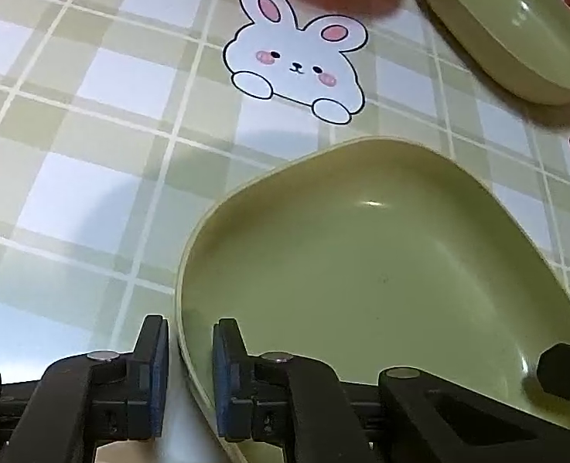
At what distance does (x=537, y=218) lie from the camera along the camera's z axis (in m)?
0.277

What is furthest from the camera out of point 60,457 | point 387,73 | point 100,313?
point 387,73

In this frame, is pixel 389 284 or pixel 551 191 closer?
pixel 389 284

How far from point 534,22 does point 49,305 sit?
0.387 m

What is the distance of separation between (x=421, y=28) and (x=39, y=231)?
9.98 inches

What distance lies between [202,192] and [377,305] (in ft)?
0.249

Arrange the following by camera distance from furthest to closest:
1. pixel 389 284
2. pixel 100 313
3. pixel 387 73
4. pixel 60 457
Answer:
pixel 387 73 > pixel 389 284 > pixel 100 313 > pixel 60 457

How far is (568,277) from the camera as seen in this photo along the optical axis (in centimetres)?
26.3

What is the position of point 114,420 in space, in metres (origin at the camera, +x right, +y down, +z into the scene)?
(-0.028, 0.033, 0.094)

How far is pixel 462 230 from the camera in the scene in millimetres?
229

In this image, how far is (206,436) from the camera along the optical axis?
0.527ft

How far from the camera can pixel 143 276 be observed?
184mm

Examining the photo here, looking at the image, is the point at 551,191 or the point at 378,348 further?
the point at 551,191

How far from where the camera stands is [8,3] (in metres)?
0.225

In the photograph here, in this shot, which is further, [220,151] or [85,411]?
[220,151]

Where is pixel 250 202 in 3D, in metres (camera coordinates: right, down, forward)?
(-0.011, -0.009, 0.192)

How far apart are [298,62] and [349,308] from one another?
0.127 metres

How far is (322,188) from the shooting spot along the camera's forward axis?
213 millimetres

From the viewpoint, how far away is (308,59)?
0.899ft

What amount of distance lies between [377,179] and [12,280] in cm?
13.8

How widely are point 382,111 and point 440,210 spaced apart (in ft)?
0.219

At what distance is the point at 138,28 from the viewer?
9.61 inches

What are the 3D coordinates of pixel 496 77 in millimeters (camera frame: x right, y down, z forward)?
(127, -87, 319)
